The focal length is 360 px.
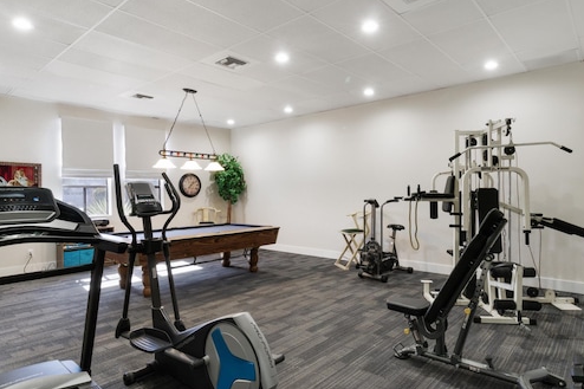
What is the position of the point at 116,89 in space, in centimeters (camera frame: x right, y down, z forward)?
(-270, -162, 557)

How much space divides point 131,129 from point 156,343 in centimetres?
575

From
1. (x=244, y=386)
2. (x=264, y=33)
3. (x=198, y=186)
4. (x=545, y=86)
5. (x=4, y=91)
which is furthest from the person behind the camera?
(x=198, y=186)

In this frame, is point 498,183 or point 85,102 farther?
point 85,102

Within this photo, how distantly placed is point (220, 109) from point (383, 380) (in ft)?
18.5

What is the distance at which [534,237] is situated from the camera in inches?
189

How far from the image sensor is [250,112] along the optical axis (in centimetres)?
727

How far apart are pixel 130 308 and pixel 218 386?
2429 mm

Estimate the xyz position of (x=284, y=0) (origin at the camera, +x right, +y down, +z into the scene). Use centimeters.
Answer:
(-6, -163, 301)

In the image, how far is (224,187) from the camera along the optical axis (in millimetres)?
8457

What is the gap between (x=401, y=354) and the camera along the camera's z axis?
9.34ft

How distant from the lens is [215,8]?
3.13m

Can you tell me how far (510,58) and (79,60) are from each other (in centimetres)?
521

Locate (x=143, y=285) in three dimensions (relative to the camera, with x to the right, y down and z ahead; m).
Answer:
(-1.94, 1.19, 4.75)

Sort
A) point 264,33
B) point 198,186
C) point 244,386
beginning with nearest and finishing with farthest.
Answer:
point 244,386 → point 264,33 → point 198,186

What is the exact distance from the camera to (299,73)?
4913mm

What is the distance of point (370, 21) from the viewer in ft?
11.1

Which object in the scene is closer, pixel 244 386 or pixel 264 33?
pixel 244 386

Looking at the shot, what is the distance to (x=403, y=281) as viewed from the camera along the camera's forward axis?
5.28 m

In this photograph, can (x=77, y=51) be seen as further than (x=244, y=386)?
Yes

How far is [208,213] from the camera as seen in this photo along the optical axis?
27.7 feet

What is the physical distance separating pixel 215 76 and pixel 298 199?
3502 millimetres

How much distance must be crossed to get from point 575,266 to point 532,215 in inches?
44.0
